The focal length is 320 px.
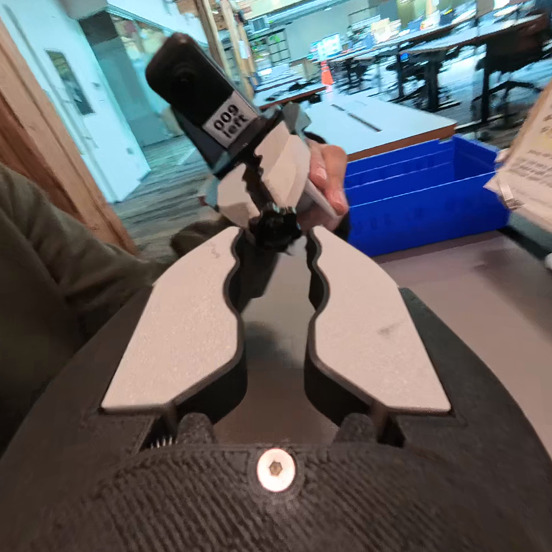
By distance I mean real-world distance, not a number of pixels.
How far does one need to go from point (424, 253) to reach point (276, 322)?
0.836 ft

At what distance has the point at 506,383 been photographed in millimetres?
305

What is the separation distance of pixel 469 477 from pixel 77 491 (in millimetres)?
63

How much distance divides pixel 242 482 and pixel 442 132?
3.281ft

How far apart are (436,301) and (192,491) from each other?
418 millimetres

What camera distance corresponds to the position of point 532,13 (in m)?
2.68

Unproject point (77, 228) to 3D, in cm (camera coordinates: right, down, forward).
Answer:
(-24.5, -6.2, 38.6)

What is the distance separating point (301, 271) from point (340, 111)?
4.008 ft

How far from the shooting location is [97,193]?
98.9 centimetres

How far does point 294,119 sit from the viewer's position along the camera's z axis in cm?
18.0

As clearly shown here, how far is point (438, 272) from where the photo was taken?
0.45 metres

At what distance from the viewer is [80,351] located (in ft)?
0.25

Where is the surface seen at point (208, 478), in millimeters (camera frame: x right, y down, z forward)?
(-10, 31, 52)

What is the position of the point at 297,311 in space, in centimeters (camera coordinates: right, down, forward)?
(3.2, 4.9, 46.5)

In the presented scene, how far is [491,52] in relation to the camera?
265.9cm

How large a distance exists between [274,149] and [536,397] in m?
0.31

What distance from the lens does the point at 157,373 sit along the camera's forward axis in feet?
0.23

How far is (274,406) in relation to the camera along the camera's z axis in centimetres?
35.3
